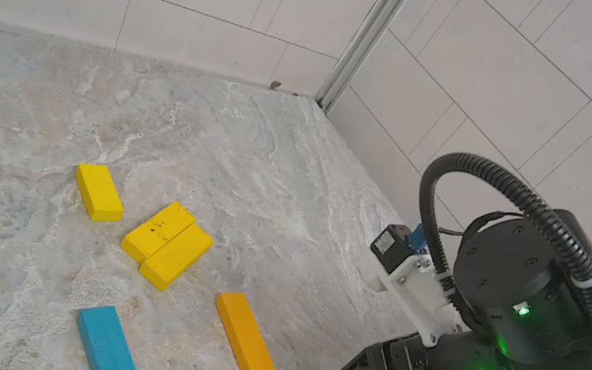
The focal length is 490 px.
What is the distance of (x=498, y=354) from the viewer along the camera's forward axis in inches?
12.63

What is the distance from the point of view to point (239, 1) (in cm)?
78.7

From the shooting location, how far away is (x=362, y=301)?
619 millimetres

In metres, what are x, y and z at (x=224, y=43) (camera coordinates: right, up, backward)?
(-0.120, 0.210, -0.825)

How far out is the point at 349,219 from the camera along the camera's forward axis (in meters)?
0.745

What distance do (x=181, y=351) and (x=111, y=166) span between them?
0.214 metres

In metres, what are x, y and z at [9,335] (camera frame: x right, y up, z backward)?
(-0.212, -0.104, -0.337)

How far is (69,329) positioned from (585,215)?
0.711 m

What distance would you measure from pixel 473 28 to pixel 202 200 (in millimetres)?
562

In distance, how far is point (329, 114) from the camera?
3.503 ft

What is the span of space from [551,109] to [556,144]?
50mm

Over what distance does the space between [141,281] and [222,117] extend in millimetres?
340

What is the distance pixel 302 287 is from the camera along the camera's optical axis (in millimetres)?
570

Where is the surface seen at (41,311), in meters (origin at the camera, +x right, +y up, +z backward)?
(-0.201, -0.094, -0.365)

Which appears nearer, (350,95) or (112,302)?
(112,302)

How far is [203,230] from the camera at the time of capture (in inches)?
20.18

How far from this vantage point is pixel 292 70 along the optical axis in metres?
0.952

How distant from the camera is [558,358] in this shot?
28.5 cm

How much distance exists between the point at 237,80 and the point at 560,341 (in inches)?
28.35
